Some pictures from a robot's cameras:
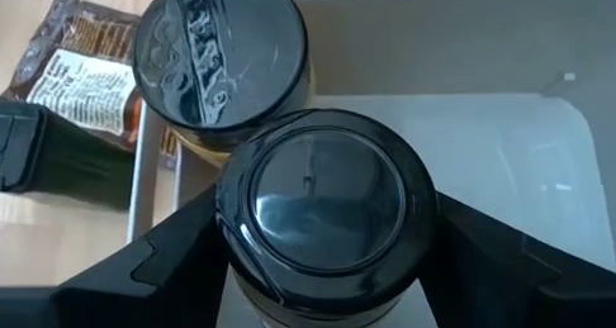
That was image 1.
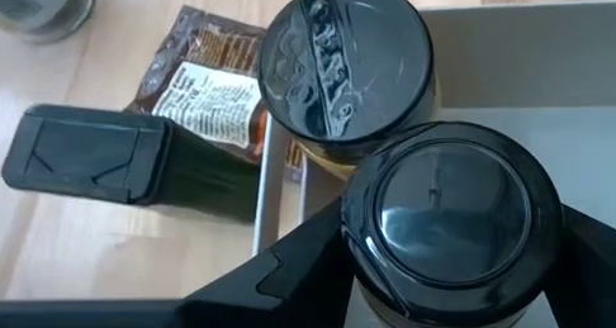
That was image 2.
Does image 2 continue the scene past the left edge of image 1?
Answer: yes
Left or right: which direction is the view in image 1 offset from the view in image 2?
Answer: right
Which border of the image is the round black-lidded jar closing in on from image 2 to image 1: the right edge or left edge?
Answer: left edge
